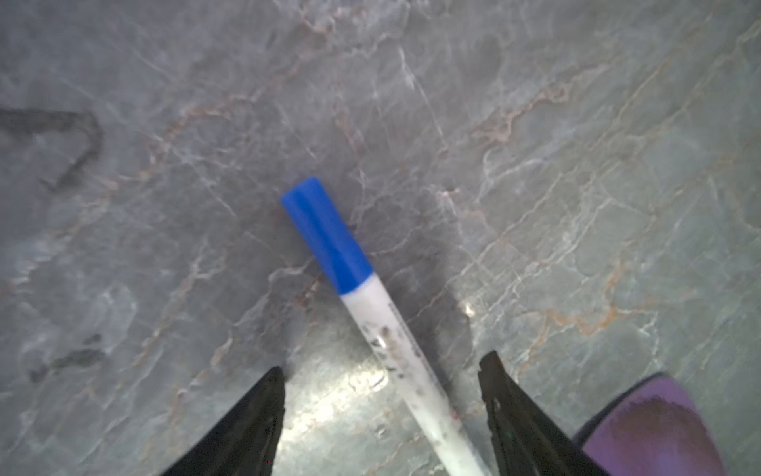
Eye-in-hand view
tool tip to the blue cap, in tool frame
No need to be exact. Answer: Left 0.01 m, then up 0.04 m, then forward 0.01 m
